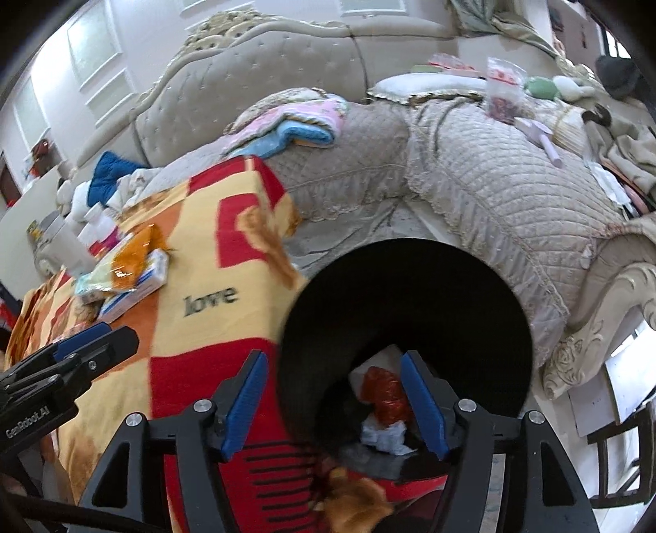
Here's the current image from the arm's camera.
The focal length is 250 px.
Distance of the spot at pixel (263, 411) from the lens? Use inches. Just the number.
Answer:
5.8
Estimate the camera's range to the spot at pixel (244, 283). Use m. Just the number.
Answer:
0.216
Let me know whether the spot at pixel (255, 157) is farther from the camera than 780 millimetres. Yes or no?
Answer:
No
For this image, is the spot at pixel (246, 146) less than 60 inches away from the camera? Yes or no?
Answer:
Yes
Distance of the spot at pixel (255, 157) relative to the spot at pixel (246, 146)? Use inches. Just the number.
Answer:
19.0
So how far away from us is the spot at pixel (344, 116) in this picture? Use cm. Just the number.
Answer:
82.1
